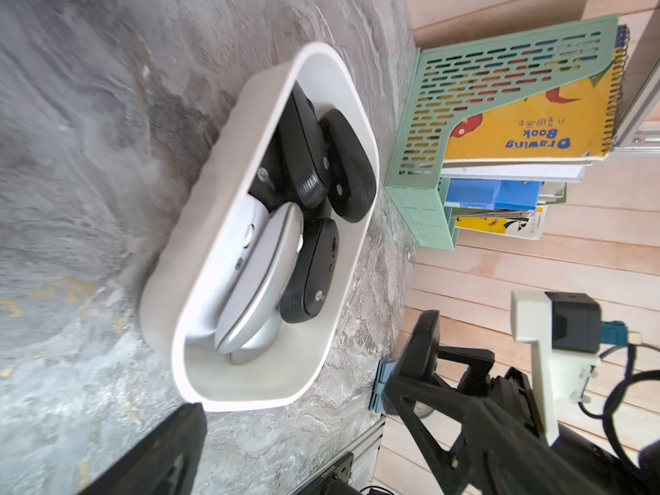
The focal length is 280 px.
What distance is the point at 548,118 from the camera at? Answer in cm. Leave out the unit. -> 38.2
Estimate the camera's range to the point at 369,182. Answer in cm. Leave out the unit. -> 23.9
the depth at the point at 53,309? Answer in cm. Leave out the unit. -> 14.5
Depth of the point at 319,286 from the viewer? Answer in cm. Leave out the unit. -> 24.0
